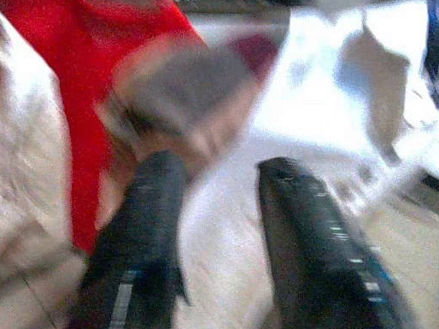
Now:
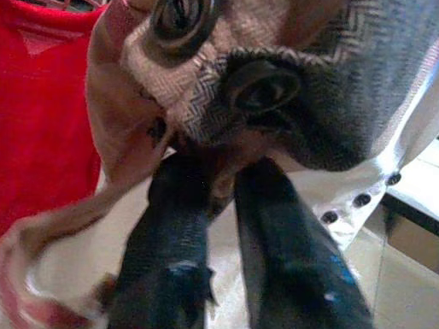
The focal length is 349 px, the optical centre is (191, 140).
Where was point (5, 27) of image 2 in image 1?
[80, 28]
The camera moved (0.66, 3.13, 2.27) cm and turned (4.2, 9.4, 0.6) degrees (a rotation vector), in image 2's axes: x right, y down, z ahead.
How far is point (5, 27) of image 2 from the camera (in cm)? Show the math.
Same point in image 1: (80, 28)
Lens distortion: small
Without the rotation = (80, 28) rotated by (-4.2, -9.4, -0.6) degrees = (15, 51)
Shift in y = 51 - 27 = 24 px
Pixels from centre = 51 - 140 = -89 px
Depth = (focal length * move down - pixels from centre * move ahead) / shift = (349 * 3.13 - (-89) * 2.27) / 24 = (1092.37 - (-202.03)) / 24 = 1294.4 / 24 = 53.9 cm
